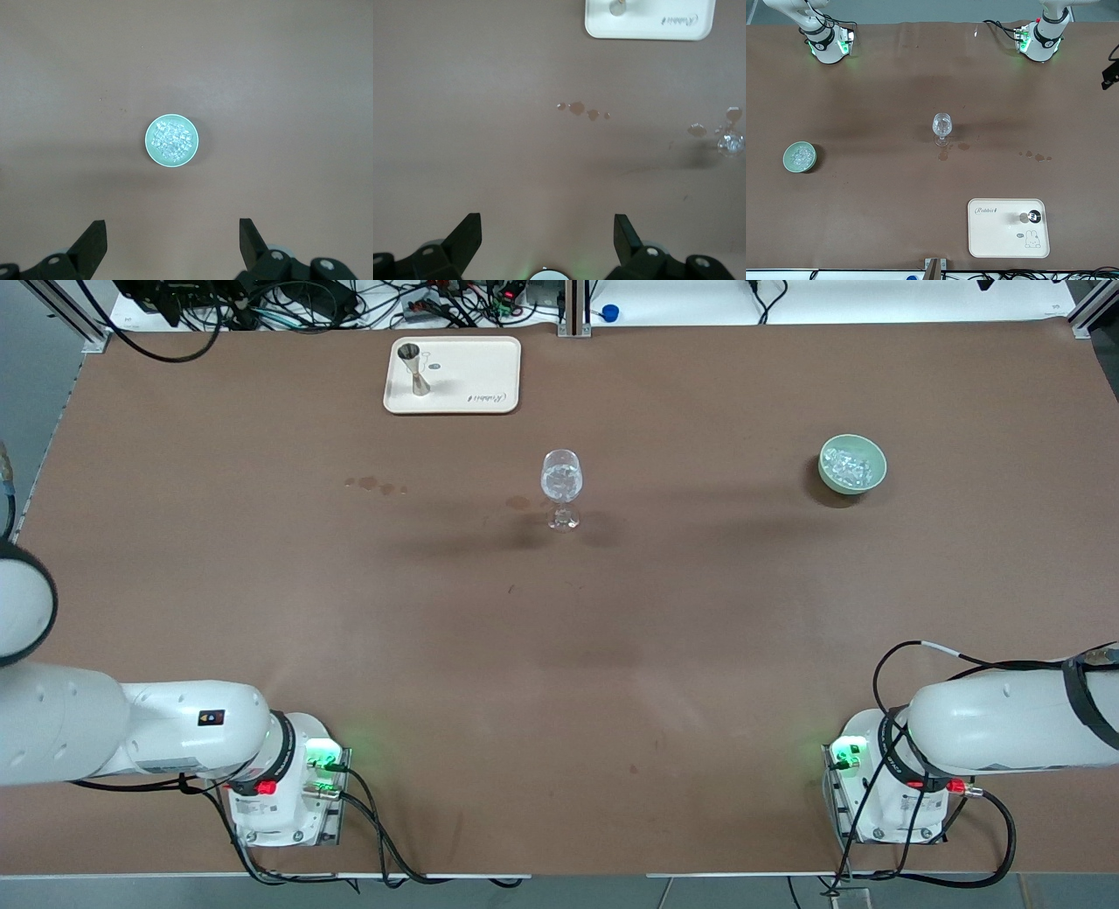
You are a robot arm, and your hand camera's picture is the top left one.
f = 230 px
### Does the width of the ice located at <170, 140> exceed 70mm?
yep

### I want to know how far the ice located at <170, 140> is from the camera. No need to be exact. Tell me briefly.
Somewhere near 599mm.

